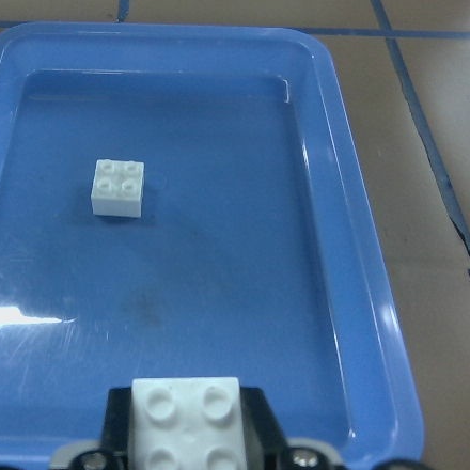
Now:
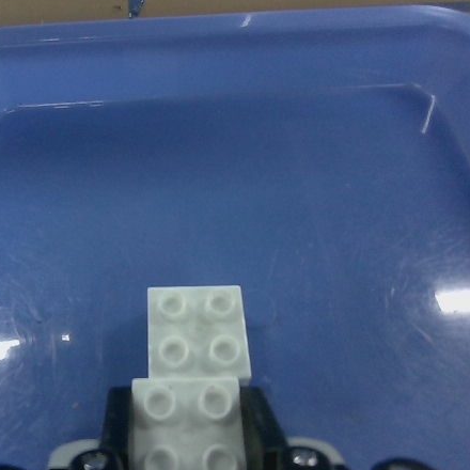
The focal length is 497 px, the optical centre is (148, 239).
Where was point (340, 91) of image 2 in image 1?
[234, 76]
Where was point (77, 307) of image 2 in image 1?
[63, 173]
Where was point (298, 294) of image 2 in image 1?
[181, 176]
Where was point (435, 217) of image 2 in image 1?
[267, 146]
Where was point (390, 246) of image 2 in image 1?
[237, 158]
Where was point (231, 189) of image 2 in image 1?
[157, 123]
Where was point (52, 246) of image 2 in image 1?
[54, 143]
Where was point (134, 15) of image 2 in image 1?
[120, 21]
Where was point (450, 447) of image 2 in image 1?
[238, 246]
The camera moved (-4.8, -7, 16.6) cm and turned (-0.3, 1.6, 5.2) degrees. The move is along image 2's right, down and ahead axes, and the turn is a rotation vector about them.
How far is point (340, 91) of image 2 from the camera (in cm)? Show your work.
In image 1: (234, 76)
Lens distortion: small
Without the rotation = (234, 76) rotated by (0.3, -1.6, -5.2) degrees = (205, 67)
Shift in x = 205 - 340 = -135 px
Pixels from centre = 205 - 148 = 57 px
Depth = (focal length * move right - pixels from centre * move ahead) / shift = (497 * (-4.8) - 57 * 16.6) / (-135) = (-2385.6 - 946.2) / (-135) = -3331.8 / (-135) = 24.7 cm
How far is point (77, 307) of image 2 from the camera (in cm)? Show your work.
In image 1: (63, 173)
Lens distortion: small
Without the rotation = (63, 173) rotated by (0.3, -1.6, -5.2) degrees = (43, 179)
Shift in y = 179 - 307 = -128 px
Pixels from centre = 179 - 239 = -60 px
Depth = (focal length * move down - pixels from centre * move ahead) / shift = (497 * (-7) - (-60) * 16.6) / (-128) = (-3479 - (-996)) / (-128) = -2483 / (-128) = 19.4 cm
